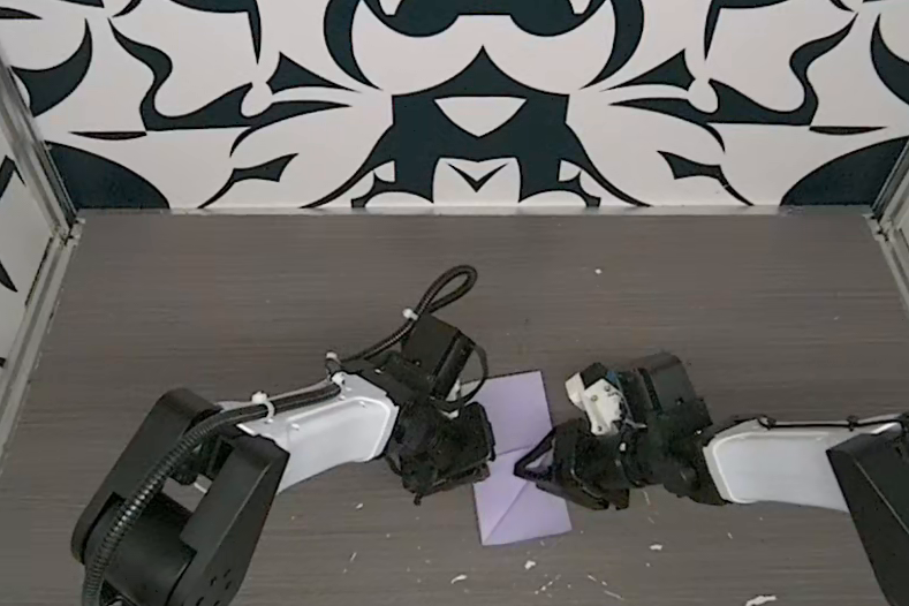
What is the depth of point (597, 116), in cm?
117.2
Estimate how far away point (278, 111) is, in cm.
115.9
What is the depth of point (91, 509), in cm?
53.5
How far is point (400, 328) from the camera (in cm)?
81.7
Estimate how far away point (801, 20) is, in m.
1.067
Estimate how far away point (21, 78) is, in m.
1.116
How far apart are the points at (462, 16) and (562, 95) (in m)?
0.178
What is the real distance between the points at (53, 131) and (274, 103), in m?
0.305
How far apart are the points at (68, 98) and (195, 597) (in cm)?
83.5
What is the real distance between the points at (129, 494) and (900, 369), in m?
0.983
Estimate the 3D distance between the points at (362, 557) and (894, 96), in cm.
90.1
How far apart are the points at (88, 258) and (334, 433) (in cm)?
76.1
